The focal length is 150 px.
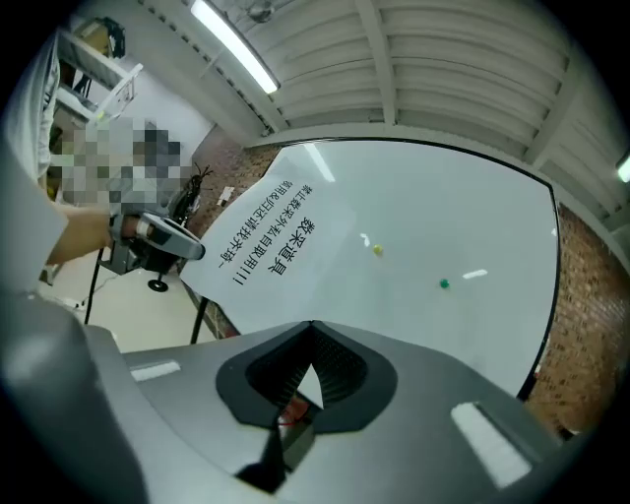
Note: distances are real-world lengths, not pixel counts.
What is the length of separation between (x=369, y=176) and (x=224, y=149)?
12.102 feet

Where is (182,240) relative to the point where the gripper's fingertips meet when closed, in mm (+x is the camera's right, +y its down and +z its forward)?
(-167, -65, 52)

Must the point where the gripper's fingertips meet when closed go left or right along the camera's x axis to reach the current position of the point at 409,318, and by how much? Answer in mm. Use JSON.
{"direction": "right", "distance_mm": 211}

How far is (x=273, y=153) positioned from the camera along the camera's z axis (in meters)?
1.701

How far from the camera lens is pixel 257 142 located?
2017mm

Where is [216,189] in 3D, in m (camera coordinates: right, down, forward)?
(-1.648, -1.005, 2.122)

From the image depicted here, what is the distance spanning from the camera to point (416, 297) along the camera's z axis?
276 millimetres

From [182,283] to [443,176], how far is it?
9.321 ft

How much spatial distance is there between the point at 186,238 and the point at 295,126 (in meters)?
2.541

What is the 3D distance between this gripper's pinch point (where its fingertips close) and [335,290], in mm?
270

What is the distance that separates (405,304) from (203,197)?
3.224m

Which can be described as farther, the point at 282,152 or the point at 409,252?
the point at 282,152

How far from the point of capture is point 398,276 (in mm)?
307

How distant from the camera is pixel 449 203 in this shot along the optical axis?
28.6 centimetres

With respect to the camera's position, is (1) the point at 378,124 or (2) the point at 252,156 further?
(2) the point at 252,156

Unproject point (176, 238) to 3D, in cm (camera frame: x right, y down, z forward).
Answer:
(-18.0, -1.4, 15.3)

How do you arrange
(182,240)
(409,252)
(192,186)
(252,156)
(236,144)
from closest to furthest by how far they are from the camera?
1. (182,240)
2. (409,252)
3. (192,186)
4. (252,156)
5. (236,144)

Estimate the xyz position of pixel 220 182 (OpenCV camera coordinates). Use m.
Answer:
(-1.559, -1.115, 2.114)

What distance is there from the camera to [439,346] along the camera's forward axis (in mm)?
224

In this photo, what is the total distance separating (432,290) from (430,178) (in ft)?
0.968

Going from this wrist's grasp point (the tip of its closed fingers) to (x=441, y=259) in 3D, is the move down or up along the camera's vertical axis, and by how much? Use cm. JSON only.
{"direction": "up", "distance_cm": 3.1}

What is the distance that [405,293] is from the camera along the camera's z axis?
0.952 ft

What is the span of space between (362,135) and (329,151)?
3.522 feet

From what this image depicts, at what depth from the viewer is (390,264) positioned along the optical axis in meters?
0.322

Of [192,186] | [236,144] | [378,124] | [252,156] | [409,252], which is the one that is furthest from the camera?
[236,144]

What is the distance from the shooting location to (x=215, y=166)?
2.524 metres
